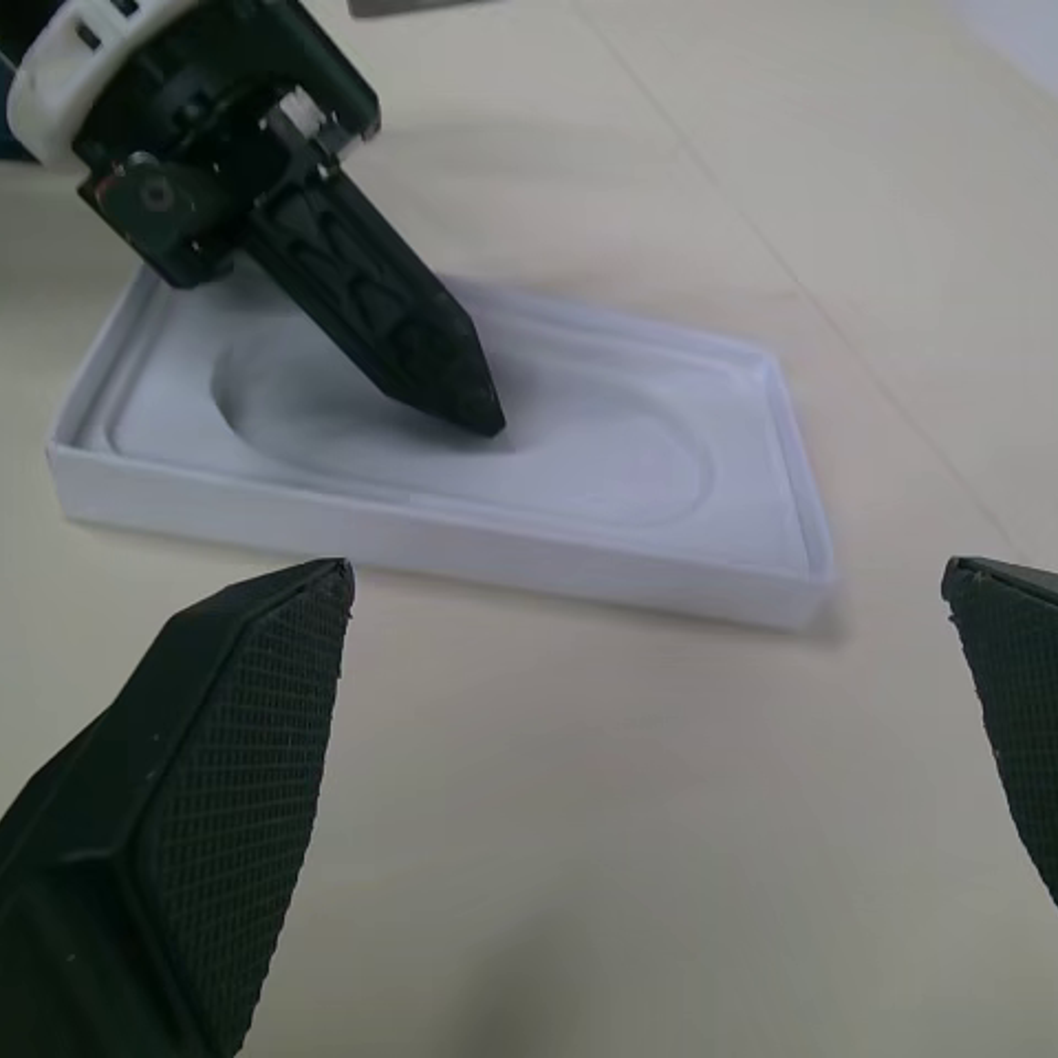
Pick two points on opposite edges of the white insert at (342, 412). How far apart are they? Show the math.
Real span ≈ 17.9 cm
Endpoints: (80, 373), (815, 485)
Span in pixels = √((815 − 80)² + (485 − 373)²) = 743 px
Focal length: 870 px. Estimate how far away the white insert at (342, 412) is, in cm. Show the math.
Depth = focal length × real span / span in pixels = 870 × 17.9 / 743 = 21.0 cm
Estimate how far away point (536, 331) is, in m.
0.255
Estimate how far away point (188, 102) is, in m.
0.173
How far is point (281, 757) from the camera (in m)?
0.078
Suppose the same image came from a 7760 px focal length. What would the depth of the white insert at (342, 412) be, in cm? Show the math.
Depth = focal length × real span / span in pixels = 7760 × 17.9 / 743 = 187.0 cm
